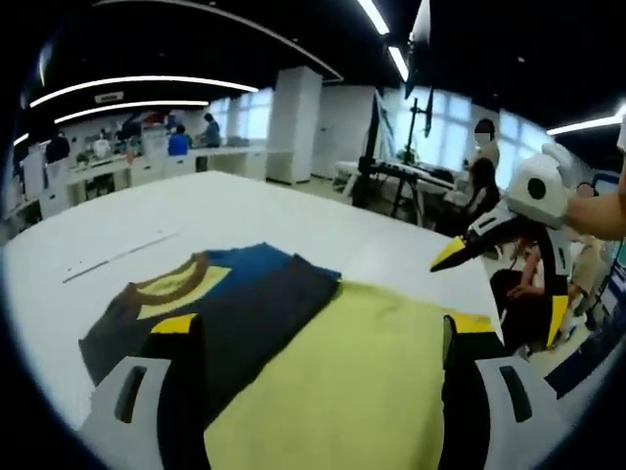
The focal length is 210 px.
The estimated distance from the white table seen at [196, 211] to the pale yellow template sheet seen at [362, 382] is 50 cm.
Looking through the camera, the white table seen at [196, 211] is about 45 cm away.
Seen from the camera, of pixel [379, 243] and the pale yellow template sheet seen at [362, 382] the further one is pixel [379, 243].
